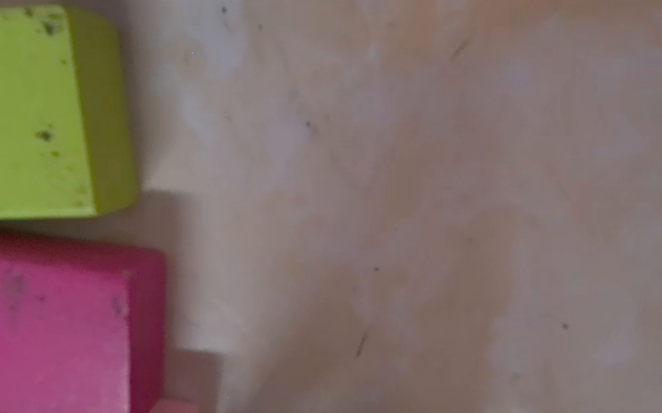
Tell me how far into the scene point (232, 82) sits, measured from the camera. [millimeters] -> around 85 mm
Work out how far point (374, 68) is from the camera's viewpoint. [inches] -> around 3.3 in
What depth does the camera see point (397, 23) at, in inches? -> around 3.3 in
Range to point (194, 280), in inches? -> around 3.6 in
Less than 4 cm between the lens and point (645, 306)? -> no
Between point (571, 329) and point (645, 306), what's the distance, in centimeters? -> around 1.4 cm
